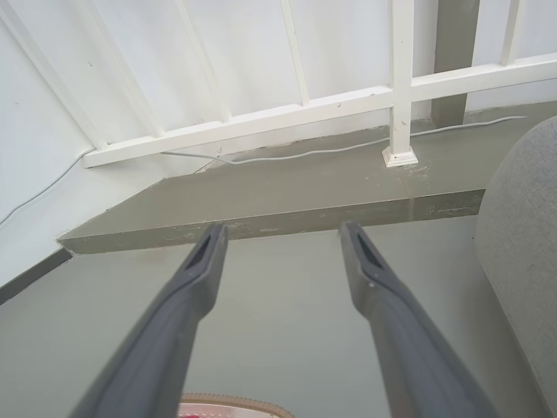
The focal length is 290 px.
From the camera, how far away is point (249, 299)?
59.8cm

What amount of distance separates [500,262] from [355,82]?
63.6cm

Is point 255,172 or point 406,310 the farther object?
point 255,172

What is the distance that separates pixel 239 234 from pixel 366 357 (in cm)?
40.1

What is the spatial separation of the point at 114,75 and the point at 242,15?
15.06 inches

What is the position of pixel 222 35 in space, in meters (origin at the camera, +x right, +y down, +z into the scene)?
(-0.154, -0.478, 0.769)

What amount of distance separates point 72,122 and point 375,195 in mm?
804

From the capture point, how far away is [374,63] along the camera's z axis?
2.563ft

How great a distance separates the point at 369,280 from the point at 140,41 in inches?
37.23

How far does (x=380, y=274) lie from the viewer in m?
0.079

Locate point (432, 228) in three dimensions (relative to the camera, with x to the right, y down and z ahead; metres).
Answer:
(0.329, 0.042, 0.613)

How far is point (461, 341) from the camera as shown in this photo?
440 mm

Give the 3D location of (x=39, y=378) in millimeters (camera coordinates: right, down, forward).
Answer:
(-516, 368, 579)

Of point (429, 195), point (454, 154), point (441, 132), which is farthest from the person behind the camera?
point (441, 132)

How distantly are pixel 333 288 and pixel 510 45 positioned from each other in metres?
0.569

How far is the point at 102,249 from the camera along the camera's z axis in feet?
2.782

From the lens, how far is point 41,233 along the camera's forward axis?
2.658ft

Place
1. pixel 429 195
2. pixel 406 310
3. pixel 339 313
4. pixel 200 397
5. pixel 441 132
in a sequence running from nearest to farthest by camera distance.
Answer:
pixel 406 310 → pixel 200 397 → pixel 339 313 → pixel 429 195 → pixel 441 132

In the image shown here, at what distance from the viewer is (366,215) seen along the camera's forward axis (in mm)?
642

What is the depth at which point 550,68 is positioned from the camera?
0.522 meters

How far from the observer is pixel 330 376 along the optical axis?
17.83 inches

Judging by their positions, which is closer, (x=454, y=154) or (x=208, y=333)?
(x=208, y=333)

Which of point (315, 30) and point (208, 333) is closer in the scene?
point (208, 333)
